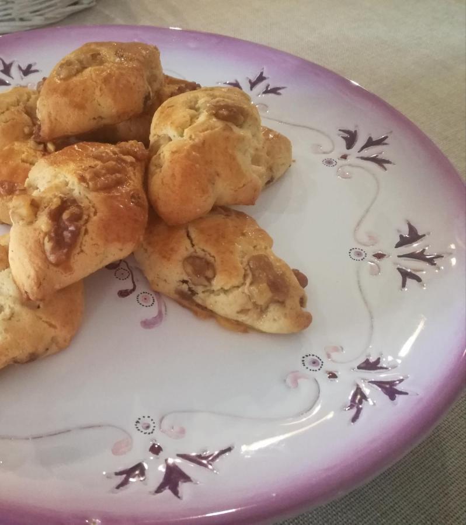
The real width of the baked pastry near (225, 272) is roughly forty-five millimetres.
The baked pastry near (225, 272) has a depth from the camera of three hundred twenty-two millimetres.
